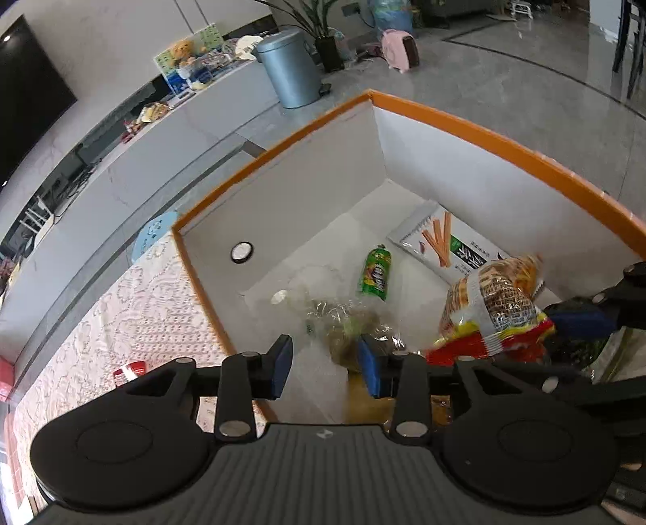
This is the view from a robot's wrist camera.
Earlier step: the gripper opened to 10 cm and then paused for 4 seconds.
Need the camera-distance difference: the spot at pixel 348,255 minus the spot at pixel 576,250. Report lengths in inches.
5 in
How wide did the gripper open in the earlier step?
10 cm
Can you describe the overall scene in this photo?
A black gripper with blue-tipped fingers is held over an open white box with an orange rim, which contains packaged snacks and a small green bottle. The box sits beside a patterned cream cloth in a room with a shiny grey floor. In the background are a bin, a potted plant, a pink bag and a low white ledge with assorted items on it.
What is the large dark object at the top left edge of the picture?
A flat black screen, like a TV
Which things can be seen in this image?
A black gripper, a white box with an orange rim, snack packages, a small green bottle, a patterned cloth, a red can-like item, a bin, a potted plant, a pink bag and a dark screen.
The spot at pixel 353,254 is how far from the camera, in inches?
11 in
distance camera the orange-rimmed box located at 504,148
Report lengths in inches.
7 in
